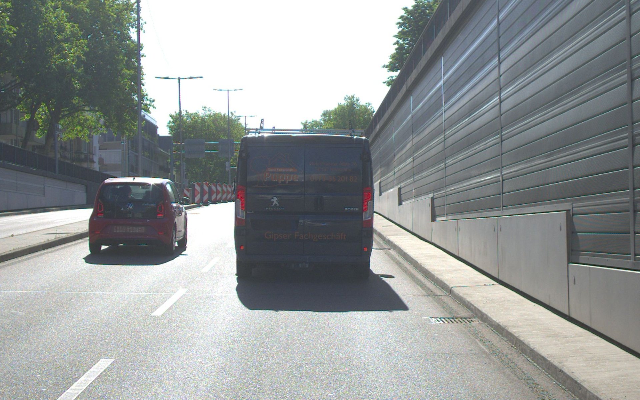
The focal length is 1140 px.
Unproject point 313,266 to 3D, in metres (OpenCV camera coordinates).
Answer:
(-0.06, 0.98, 15.98)

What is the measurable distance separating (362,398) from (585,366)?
5.98 feet

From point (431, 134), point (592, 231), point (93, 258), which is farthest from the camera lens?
point (431, 134)

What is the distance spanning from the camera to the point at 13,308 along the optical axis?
13169mm

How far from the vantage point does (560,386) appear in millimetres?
8640

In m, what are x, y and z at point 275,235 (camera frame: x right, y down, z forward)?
(-0.60, 0.56, 16.07)

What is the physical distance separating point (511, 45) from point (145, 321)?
236 inches

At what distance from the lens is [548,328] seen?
10884mm

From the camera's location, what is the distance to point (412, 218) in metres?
29.6

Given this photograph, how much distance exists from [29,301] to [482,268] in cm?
709

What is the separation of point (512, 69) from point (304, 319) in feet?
14.8

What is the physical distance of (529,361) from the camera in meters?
9.72

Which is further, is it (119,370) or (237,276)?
(237,276)

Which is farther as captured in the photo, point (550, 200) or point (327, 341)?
point (550, 200)

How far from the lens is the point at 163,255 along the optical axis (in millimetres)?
21870

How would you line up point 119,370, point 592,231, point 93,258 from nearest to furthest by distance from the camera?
1. point 119,370
2. point 592,231
3. point 93,258

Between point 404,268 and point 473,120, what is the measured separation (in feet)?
10.2

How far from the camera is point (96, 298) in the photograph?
47.3 feet

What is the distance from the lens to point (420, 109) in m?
27.4

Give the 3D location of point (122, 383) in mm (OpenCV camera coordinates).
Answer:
(-1484, 1420, 8693)

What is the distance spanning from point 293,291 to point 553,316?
4703 mm

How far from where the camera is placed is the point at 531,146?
44.0ft

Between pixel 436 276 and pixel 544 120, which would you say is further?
pixel 436 276
